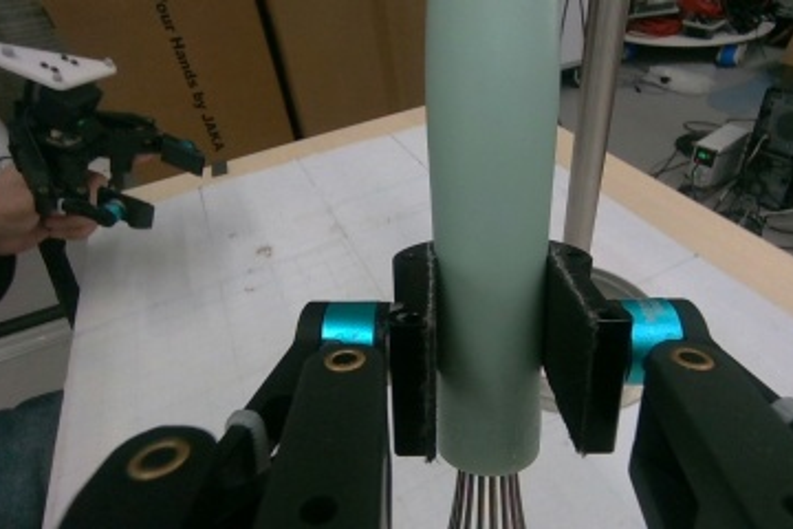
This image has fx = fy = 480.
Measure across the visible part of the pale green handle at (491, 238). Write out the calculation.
Real size ≈ 2.2 cm
Edge pixels: (435, 238), (547, 238)
Size in pixels = 547 - 435 = 112 px
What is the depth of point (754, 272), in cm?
41.4
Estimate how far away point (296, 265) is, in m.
0.448
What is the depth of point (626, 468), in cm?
27.7
